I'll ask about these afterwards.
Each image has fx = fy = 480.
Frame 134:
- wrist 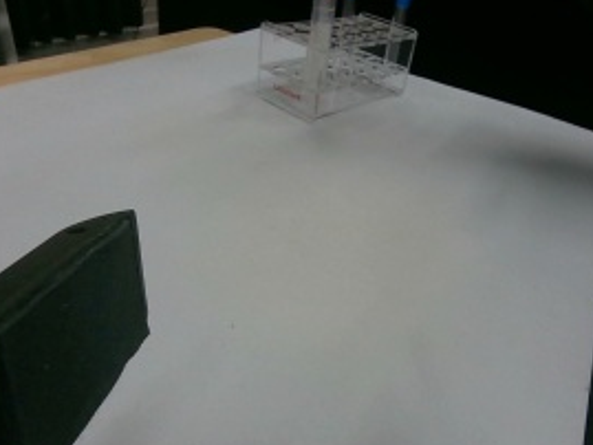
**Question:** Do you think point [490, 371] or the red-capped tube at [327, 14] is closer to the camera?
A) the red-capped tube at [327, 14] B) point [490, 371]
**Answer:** B

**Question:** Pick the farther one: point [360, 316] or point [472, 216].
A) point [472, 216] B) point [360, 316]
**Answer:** A

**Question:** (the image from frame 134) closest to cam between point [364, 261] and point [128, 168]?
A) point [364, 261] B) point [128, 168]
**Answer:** A

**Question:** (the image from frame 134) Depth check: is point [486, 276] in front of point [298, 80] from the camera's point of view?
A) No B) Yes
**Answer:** B

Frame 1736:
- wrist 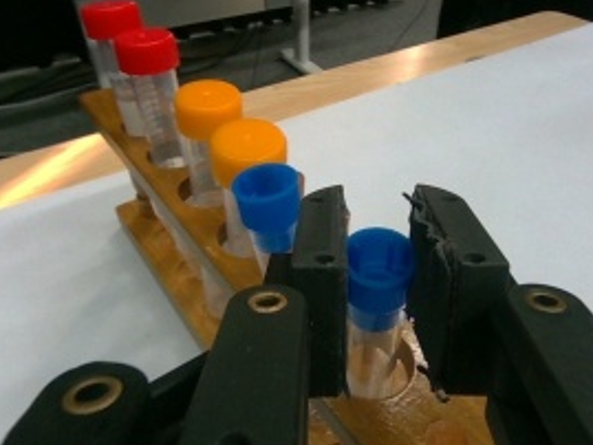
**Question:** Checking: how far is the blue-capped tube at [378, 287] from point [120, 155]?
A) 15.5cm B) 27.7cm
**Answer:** A

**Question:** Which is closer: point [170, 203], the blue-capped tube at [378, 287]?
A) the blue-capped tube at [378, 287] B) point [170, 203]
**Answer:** A

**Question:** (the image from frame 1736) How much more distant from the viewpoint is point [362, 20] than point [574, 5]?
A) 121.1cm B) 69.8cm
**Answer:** A

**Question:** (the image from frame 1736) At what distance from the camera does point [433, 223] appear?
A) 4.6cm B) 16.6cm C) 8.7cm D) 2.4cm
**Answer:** C

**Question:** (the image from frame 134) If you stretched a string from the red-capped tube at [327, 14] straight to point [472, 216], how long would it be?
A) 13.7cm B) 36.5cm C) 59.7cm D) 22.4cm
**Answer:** D

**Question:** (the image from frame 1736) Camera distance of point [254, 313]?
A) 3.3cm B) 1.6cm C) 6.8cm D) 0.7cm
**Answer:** C

